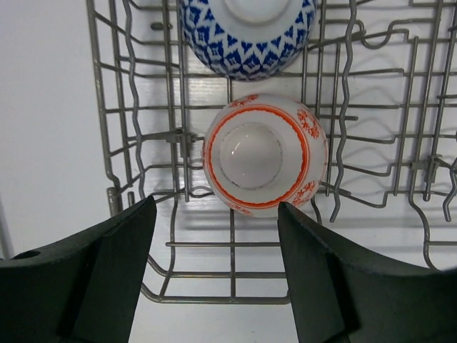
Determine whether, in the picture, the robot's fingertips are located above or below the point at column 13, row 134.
Below.

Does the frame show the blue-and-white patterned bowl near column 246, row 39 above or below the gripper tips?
Above.

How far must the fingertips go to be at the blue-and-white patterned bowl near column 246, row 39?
Approximately 12.9 centimeters.

